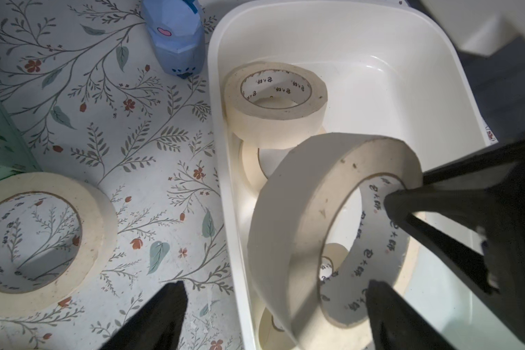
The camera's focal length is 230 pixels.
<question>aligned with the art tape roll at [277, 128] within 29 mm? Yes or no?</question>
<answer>Yes</answer>
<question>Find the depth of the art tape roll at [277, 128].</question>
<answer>Approximately 231 mm</answer>
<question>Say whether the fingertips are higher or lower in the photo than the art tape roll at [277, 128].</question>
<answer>Lower</answer>
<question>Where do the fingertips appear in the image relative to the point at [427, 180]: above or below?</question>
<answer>Below</answer>
